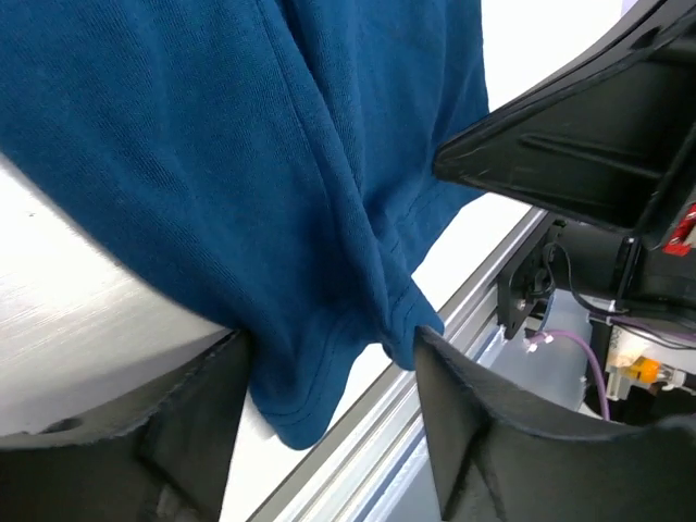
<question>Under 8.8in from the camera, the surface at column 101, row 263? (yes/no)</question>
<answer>yes</answer>
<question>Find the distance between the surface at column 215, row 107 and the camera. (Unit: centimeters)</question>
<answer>That's 11.7cm.</answer>
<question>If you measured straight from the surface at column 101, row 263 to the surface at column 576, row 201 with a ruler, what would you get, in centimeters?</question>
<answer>I get 16.3cm.</answer>
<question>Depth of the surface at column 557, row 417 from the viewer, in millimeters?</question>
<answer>It's 74mm away.</answer>
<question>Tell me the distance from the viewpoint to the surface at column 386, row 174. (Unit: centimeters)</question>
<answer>Looks like 18.7cm.</answer>
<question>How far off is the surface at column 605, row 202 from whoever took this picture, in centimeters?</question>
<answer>I'd say 16.2cm.</answer>
